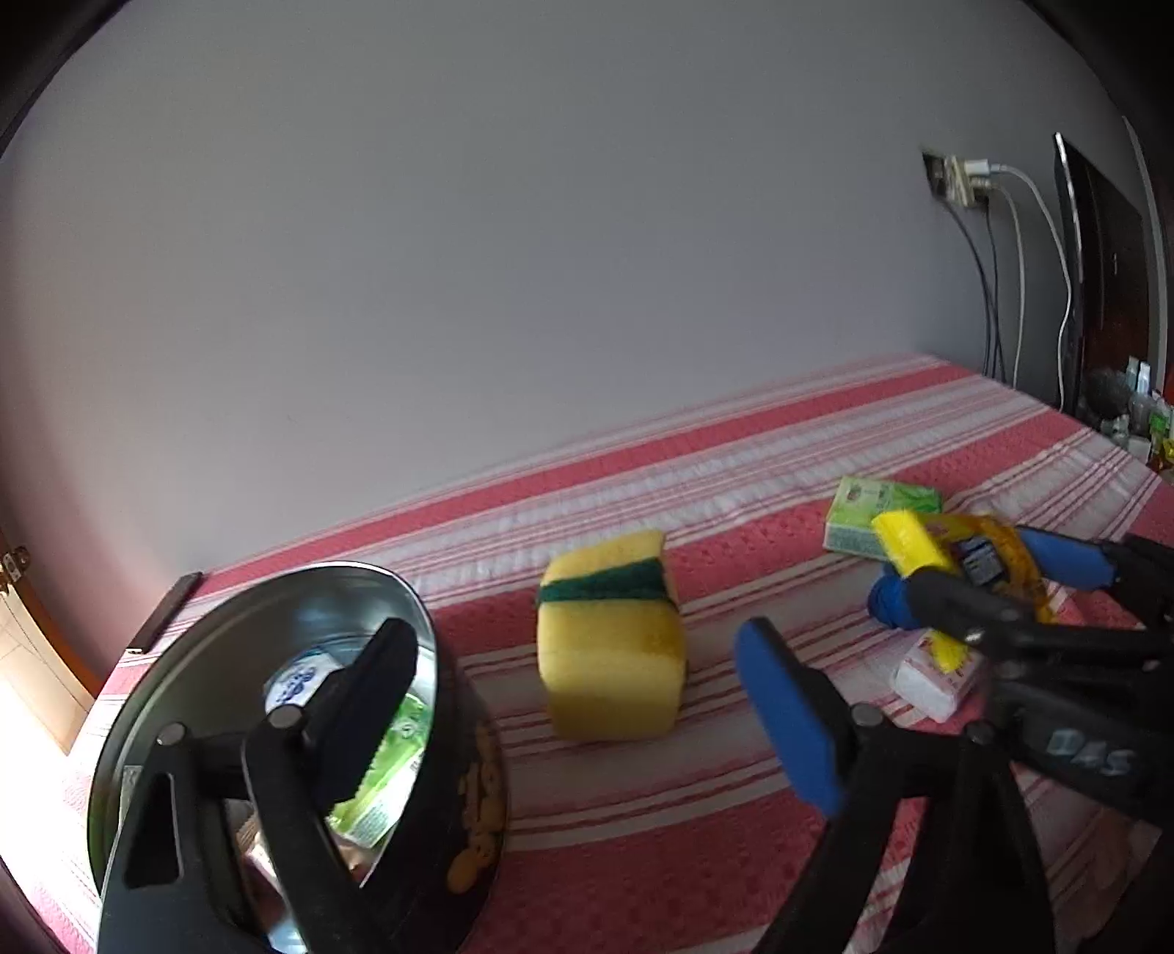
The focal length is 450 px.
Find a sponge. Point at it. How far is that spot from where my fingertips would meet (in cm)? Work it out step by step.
Where the fingertips would meet: at (574, 615), depth ≈ 13.1 cm
Sponge: at (610, 639), depth ≈ 12.9 cm
Forward = object depth - fingertip depth = 12.9 - 13.1 = -0.2 cm
Right of the fingertips ≈ 1.1 cm
Down from the fingertips ≈ 0.7 cm
Straight-line distance = √(forward² + right² + down²) = √((-0.2)² + 1.1² + 0.7²) = 1.3 cm
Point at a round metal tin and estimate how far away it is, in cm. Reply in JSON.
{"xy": [221, 661], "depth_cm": 19.9}
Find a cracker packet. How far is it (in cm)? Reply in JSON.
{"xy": [954, 558], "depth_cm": 10.7}
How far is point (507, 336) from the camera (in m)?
0.361
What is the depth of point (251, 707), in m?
0.195
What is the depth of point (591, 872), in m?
0.109
